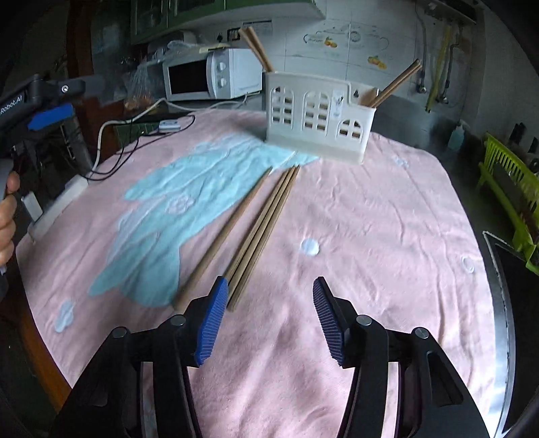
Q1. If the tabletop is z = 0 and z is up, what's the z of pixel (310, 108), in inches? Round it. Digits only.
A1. 3

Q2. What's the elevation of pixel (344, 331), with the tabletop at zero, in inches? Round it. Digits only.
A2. 3

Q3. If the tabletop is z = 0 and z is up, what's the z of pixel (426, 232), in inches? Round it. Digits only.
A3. 0

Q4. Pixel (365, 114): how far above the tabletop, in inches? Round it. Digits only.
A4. 4

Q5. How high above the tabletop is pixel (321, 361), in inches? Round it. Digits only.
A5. 0

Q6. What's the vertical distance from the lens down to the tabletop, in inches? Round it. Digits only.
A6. 6

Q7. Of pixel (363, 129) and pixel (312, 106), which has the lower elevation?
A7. pixel (363, 129)

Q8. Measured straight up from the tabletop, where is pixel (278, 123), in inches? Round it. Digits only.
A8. 2

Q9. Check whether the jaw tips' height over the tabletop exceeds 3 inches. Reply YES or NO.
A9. NO

